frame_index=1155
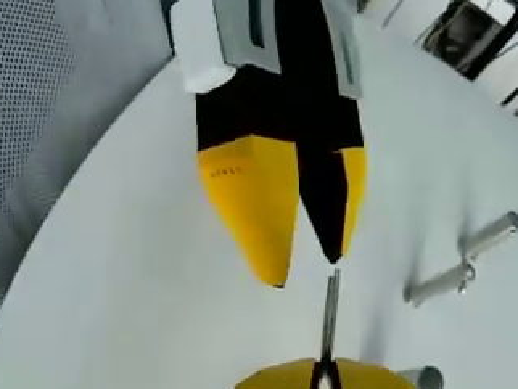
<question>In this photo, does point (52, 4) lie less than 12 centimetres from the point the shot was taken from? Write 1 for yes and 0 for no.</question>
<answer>0</answer>
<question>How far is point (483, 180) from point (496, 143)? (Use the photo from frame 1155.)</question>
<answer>Roughly 10 centimetres in a straight line.</answer>
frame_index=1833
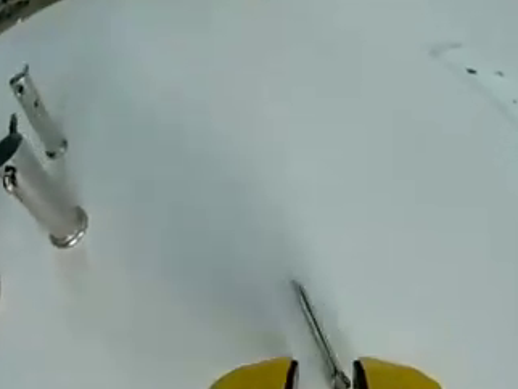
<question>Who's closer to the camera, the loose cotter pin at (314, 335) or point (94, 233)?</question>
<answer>Pretty sure it's the loose cotter pin at (314, 335).</answer>
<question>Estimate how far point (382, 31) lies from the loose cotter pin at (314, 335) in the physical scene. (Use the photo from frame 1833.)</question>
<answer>Best guess: 28 centimetres.</answer>
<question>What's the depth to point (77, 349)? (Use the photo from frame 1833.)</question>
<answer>Approximately 13 centimetres.</answer>
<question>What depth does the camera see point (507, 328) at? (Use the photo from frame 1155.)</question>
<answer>I'd say 24 centimetres.</answer>
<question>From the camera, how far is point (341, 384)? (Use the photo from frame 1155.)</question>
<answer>Point (341, 384) sits about 9 centimetres away.</answer>
